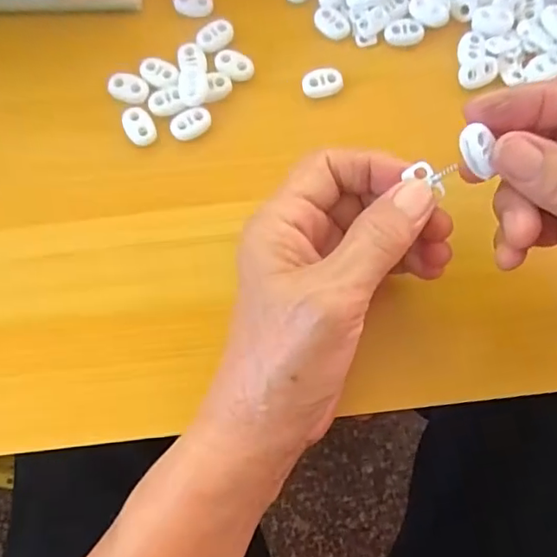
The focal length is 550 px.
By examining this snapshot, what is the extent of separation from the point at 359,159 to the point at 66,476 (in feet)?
1.067

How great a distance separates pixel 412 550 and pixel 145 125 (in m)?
0.332

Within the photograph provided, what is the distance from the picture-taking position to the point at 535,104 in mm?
207

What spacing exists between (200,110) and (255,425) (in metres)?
0.175

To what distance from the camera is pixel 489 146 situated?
0.213m

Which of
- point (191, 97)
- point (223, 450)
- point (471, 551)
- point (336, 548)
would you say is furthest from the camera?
point (336, 548)

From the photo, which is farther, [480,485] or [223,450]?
[480,485]

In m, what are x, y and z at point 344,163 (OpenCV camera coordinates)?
(0.028, -0.048, 0.228)

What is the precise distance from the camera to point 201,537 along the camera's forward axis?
21.2 cm

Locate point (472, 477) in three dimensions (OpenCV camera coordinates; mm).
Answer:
(134, 138, 377)

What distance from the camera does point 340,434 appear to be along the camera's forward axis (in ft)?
2.525

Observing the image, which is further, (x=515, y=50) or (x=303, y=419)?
(x=515, y=50)

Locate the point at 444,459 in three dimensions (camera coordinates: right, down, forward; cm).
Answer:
(11.8, 13.0, 39.1)

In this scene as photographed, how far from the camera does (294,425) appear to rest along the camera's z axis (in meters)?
0.211

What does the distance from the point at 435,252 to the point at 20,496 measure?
336 millimetres

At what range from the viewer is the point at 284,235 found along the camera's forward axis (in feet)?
0.710

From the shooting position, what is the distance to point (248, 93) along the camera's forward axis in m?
0.304

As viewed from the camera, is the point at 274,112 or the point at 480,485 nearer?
the point at 274,112

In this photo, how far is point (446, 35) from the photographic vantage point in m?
0.314

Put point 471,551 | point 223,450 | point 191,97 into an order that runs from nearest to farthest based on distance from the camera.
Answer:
point 223,450
point 191,97
point 471,551

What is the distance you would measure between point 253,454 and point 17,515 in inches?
10.42

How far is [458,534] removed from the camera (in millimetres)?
371

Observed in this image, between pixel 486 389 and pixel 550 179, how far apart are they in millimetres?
113
